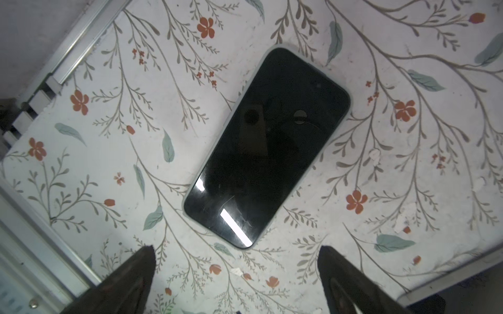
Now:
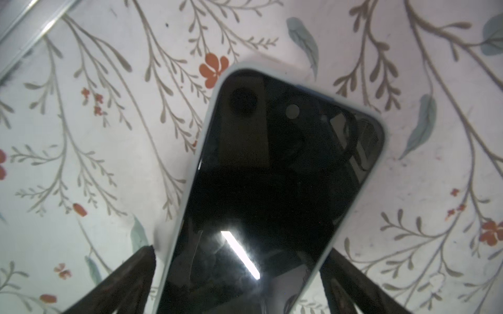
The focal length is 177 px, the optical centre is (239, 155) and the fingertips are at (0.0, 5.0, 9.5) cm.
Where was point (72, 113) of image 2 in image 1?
[127, 65]
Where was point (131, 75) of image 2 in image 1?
[159, 37]
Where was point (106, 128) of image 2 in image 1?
[146, 71]
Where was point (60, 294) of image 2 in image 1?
[117, 198]
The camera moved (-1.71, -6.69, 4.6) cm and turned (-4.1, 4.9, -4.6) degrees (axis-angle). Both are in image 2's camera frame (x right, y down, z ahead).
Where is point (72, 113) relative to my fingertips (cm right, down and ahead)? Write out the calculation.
Match in image 1: (127, 65)
Lens distortion: small, but non-square pixels can throw off triangulation
Estimated depth ≈ 8.3 cm
Right of the camera = (x - centre x) × depth / focal length = (72 - 239) × 8.3 / 177 = -7.8 cm
Down from the camera = (y - centre y) × depth / focal length = (113 - 155) × 8.3 / 177 = -2.0 cm
Offset = (right, down, depth) - fingertips = (-7.8, -2.0, 8.3) - (0.0, 5.0, 9.5) = (-7.8, -7.0, -1.2) cm
Between the fingers? no
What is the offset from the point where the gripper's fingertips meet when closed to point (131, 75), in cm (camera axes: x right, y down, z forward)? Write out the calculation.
Match in image 1: (159, 37)
Lens distortion: small, but non-square pixels can throw off triangulation
Estimated depth ≈ 7.8 cm
Right of the camera ≈ -4.8 cm
Down from the camera ≈ -3.3 cm
Offset = (right, down, depth) - fingertips = (-4.8, -3.3, 7.8) - (0.0, 5.0, 9.5) = (-4.8, -8.3, -1.7) cm
Between the fingers? no
